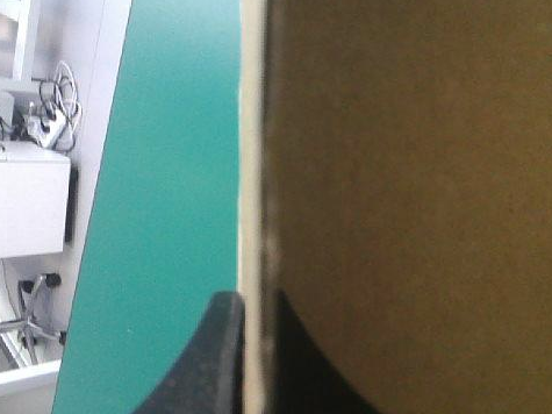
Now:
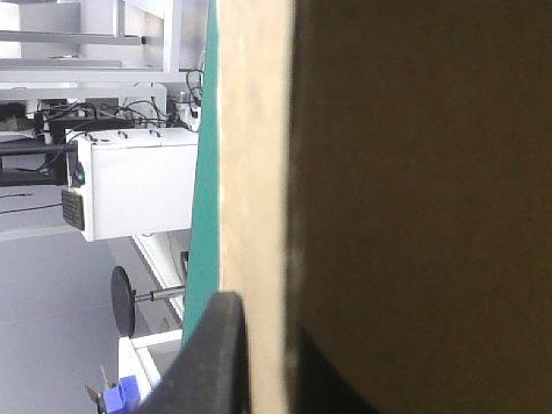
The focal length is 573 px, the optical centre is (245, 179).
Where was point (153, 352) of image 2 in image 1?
out of view
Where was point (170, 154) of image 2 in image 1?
[16, 170]
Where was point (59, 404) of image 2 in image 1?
out of view
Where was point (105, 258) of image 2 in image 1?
out of view
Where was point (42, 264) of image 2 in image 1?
out of view
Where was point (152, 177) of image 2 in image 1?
out of view
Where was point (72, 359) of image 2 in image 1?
out of view
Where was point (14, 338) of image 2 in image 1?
out of view
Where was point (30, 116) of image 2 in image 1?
out of view
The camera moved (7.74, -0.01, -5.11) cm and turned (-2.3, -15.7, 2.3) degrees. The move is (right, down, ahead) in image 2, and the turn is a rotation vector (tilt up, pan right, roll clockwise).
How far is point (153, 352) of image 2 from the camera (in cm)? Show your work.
In image 1: out of view, so can't triangulate
Estimated depth ≈ 240.6 cm
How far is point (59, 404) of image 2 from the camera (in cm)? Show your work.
In image 1: out of view, so can't triangulate
Estimated depth ≈ 327.9 cm
